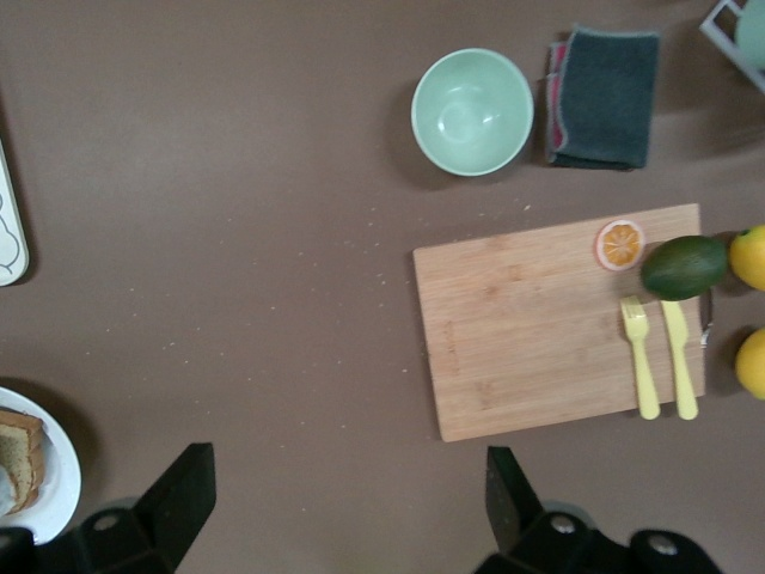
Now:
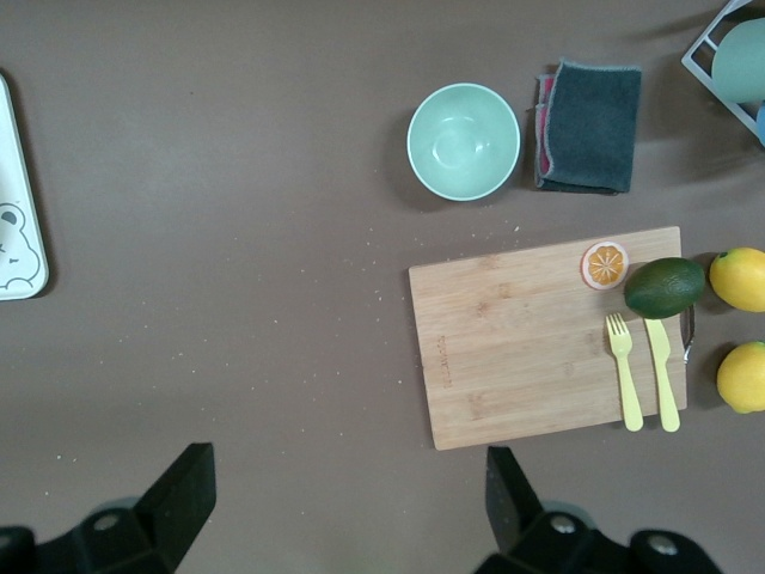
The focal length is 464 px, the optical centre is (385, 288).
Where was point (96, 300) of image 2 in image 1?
[81, 287]
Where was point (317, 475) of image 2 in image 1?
[318, 470]
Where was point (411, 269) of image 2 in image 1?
[416, 251]
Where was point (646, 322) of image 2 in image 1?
[662, 304]
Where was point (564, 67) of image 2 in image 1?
[577, 34]
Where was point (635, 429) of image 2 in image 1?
[650, 418]
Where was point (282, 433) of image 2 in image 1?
[281, 426]
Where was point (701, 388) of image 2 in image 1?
[719, 373]
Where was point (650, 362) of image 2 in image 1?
[667, 347]
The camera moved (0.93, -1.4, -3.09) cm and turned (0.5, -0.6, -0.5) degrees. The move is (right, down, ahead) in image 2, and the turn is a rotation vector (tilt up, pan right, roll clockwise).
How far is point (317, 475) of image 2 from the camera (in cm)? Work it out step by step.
Match in image 1: (318, 470)
Lens distortion: small
Without the rotation = (318, 470) rotated by (-0.5, 0.6, 0.5) degrees = (321, 474)
Shift in x = 321 - 317 = 4 px, too small to triangulate
Depth ≈ 60.4 cm
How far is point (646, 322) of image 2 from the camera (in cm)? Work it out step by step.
Match in image 1: (662, 304)
Lens distortion: small
Without the rotation = (662, 304) rotated by (-0.5, 0.6, 0.5) degrees = (669, 311)
Shift in x = 669 - 646 = 23 px
Pixels from centre = 669 - 385 = 284 px
Depth = (focal length · move right - pixels from centre · move ahead) / shift = (464 · 0.93 - 284 · (-3.09)) / 23 = (431.52 - (-877.56)) / 23 = 1309.08 / 23 = 56.9 cm
